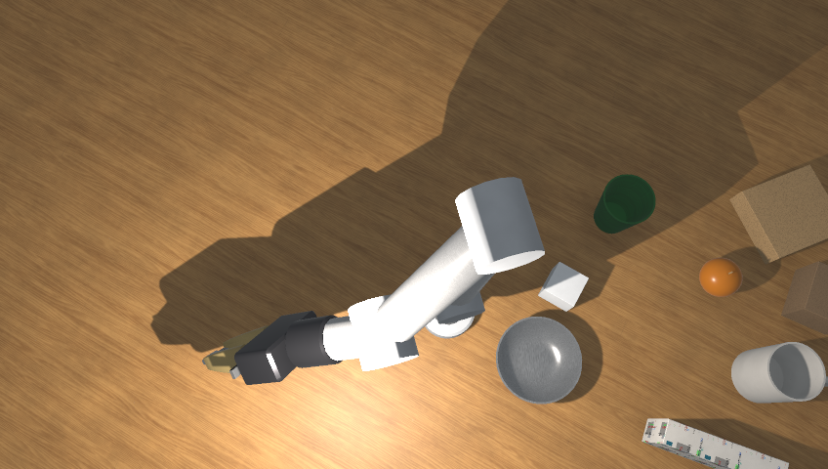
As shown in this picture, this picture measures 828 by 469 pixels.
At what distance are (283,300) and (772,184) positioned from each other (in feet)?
2.829

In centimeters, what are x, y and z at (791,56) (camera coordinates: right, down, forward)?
(71.8, -33.9, 126.4)

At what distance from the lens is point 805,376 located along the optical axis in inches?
40.88

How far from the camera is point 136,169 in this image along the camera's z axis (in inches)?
46.61

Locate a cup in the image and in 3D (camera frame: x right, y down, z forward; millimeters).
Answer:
(624, 203), at (367, -54, 1161)

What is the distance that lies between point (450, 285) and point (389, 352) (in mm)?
130

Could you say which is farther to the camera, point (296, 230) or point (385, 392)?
point (296, 230)

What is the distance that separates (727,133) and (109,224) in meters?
1.119

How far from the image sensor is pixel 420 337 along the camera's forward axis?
3.646 feet

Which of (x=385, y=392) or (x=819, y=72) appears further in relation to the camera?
(x=819, y=72)

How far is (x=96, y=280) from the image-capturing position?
1.129m

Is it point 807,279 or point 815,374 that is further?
point 807,279

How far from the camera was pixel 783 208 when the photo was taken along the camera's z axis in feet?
3.719

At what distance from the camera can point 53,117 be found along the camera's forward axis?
1208 millimetres

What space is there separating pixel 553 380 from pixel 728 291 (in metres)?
0.324

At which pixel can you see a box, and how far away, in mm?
(784,213), 1131 mm

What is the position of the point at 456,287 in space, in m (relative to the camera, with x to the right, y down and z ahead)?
(0.043, 0.054, 0.680)

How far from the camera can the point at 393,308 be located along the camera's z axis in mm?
735

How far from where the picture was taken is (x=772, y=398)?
3.337ft
